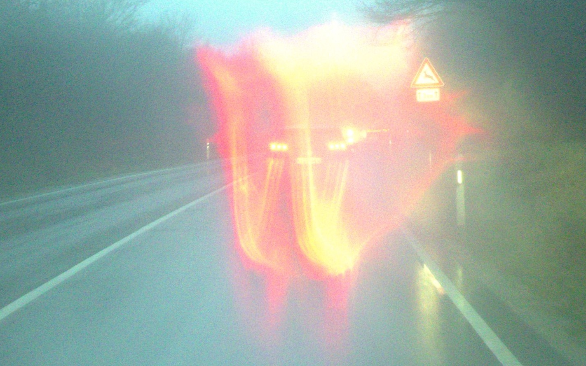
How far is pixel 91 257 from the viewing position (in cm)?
1568

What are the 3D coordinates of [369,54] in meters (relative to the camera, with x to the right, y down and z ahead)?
(1.91, -3.21, 35.40)

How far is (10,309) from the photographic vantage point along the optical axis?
11.5 m

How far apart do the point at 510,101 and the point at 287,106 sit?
10610 millimetres

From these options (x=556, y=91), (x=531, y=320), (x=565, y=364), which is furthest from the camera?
(x=556, y=91)

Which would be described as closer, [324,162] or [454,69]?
[324,162]

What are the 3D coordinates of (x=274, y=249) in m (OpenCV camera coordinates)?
(-0.33, 1.22, 26.02)

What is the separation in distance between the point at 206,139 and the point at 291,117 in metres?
45.5

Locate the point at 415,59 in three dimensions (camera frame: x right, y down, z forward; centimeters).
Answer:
(306, -308, 3530)

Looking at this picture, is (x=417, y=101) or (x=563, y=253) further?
(x=417, y=101)

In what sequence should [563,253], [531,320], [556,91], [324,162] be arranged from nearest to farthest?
[531,320], [563,253], [324,162], [556,91]

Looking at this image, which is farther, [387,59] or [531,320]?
[387,59]

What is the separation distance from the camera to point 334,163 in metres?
26.0

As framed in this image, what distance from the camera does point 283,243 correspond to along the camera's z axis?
26095 millimetres

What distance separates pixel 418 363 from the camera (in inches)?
1390

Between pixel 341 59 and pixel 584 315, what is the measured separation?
24.2 m

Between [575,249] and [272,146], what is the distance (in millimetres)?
9791

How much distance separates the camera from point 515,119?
35.1m

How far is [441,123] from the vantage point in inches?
1392

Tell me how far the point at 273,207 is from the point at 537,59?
11260 mm

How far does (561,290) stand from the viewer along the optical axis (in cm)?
1335

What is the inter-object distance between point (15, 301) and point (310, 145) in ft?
48.7

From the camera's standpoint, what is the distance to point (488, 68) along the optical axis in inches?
1382
